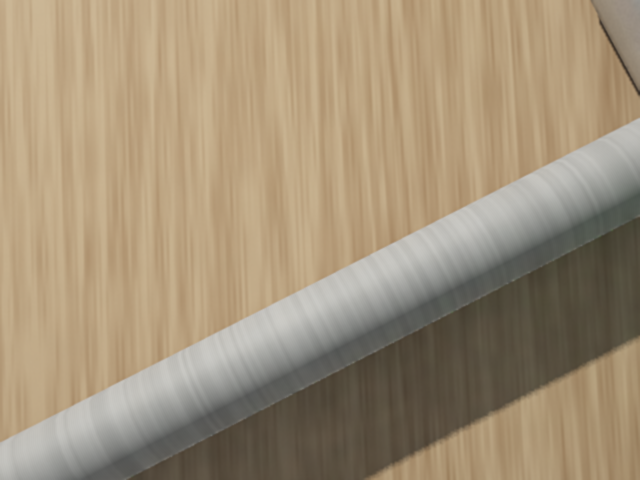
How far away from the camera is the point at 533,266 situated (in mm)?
234

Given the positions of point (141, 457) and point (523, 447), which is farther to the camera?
point (523, 447)

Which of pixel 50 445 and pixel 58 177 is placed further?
pixel 58 177

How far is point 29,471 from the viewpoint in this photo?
0.730ft

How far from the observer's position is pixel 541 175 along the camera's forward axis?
23.5 centimetres

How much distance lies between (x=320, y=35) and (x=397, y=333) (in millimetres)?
94

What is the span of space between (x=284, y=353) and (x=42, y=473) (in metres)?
0.07

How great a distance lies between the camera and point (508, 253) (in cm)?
22.9

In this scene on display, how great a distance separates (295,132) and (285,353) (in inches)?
2.75

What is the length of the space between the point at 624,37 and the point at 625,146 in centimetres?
3.4

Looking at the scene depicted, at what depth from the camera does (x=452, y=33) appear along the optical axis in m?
0.26

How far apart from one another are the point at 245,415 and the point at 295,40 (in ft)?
0.37

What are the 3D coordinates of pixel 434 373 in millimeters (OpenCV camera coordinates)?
(34, 40, 251)

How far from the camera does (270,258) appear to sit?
9.95 inches

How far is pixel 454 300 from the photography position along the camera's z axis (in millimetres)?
231

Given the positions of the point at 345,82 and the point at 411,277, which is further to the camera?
the point at 345,82

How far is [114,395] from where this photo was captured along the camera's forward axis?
229 mm

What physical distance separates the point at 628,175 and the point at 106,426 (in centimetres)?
15.6

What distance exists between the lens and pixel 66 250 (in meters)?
0.25

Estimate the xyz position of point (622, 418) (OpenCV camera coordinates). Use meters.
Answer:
(0.090, 0.053, 0.250)

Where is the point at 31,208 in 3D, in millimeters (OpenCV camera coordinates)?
(-86, -9, 253)
